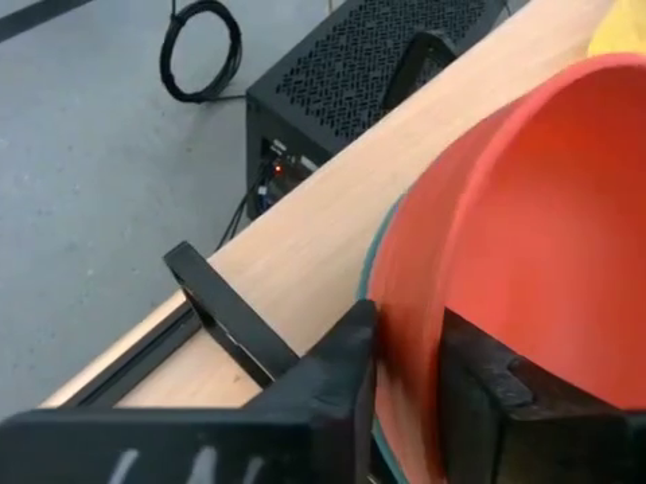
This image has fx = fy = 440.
Query: Along the viewing direction, how far away is the surface at x=315, y=385?
Result: 63 millimetres
Query: Along the viewing direction, how far away is the surface at x=615, y=128?
Result: 144 millimetres
Query: Along the viewing direction, how far away is the surface at x=94, y=248?
Result: 1155 millimetres
Query: Along the viewing direction, how far away is the surface at x=117, y=27?
Result: 1370 millimetres
